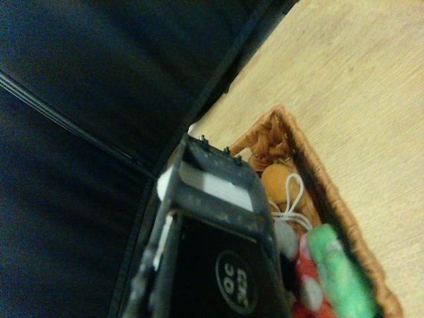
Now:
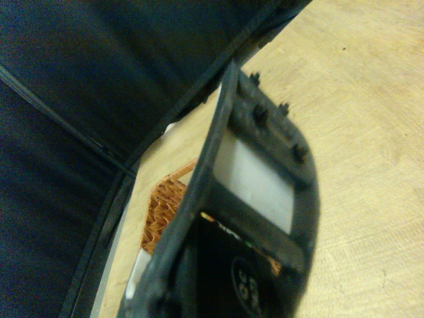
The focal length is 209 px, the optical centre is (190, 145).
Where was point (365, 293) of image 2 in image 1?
out of view
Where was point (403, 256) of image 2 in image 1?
out of view
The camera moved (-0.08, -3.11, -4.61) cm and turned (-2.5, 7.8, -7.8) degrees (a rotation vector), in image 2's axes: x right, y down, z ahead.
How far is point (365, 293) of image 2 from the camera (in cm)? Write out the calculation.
In image 1: out of view, so can't triangulate
Depth: about 16.8 cm
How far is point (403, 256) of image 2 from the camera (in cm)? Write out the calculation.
In image 1: out of view, so can't triangulate
Depth: about 16.3 cm
